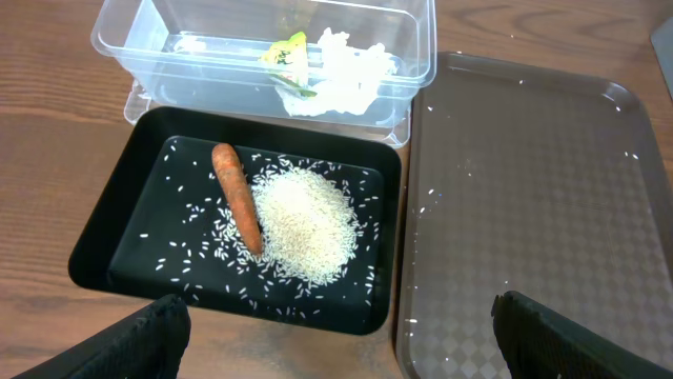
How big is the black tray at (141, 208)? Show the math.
True size ≈ 27.4 cm
Edges: (102, 193), (394, 243)
Size in pixels = √((394 - 102)² + (243 - 193)²) = 296 px
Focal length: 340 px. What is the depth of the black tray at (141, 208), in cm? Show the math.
Depth = focal length × true size / size in pixels = 340 × 27.4 / 296 = 31.5 cm
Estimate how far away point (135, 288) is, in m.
0.310
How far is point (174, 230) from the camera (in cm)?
33.5
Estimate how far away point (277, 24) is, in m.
0.405
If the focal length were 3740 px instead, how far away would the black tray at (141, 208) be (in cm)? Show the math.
Depth = focal length × true size / size in pixels = 3740 × 27.4 / 296 = 346.2 cm
